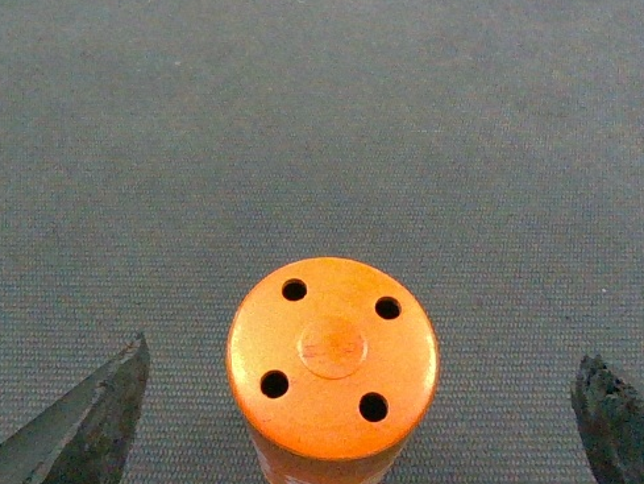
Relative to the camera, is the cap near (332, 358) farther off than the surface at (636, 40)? no
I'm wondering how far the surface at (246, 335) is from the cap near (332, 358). 1.9 cm
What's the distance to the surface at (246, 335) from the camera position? 11.1 cm
